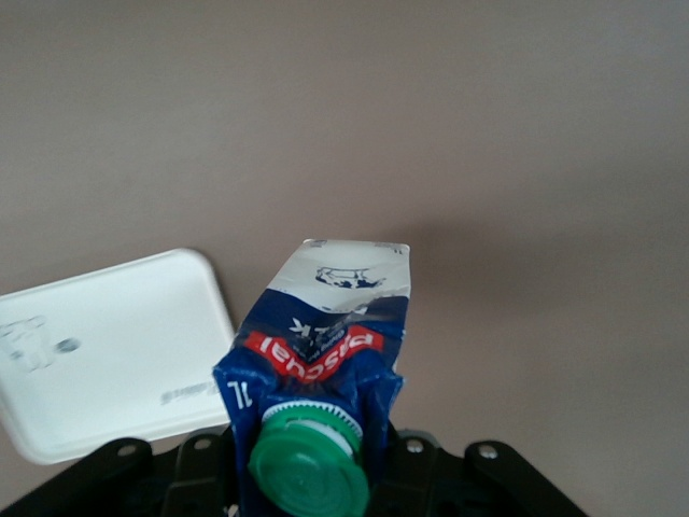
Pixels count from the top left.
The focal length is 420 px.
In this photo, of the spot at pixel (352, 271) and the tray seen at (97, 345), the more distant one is the tray seen at (97, 345).
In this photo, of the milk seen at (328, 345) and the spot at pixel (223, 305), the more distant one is the spot at pixel (223, 305).
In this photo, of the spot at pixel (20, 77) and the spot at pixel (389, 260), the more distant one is the spot at pixel (20, 77).
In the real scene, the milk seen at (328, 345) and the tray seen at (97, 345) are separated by 453 mm, point to point.
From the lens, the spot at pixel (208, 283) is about 468 mm away.
